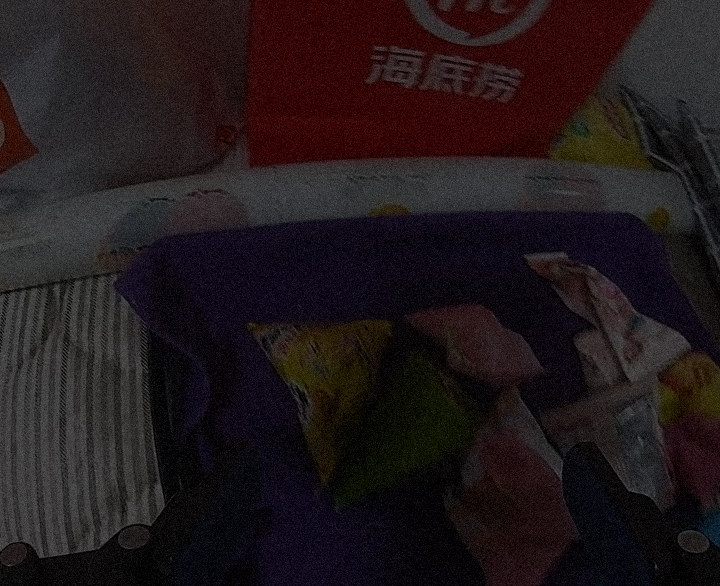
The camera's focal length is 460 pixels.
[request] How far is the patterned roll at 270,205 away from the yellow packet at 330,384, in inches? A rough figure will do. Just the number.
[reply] 4
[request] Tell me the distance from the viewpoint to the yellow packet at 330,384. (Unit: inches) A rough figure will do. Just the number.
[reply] 7
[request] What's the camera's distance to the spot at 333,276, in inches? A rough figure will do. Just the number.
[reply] 10
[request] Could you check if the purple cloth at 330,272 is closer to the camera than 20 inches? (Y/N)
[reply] Y
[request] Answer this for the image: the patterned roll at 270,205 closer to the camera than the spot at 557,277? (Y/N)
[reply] Y
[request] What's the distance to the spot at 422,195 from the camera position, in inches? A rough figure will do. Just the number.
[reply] 10
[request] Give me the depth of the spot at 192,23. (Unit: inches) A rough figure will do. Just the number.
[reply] 9
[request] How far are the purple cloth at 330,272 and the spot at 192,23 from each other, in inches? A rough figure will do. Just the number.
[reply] 7
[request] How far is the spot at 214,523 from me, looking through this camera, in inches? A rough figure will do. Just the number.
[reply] 3
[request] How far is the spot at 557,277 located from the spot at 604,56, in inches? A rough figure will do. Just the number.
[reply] 6
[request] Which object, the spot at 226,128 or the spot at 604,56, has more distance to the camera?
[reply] spot at 226,128
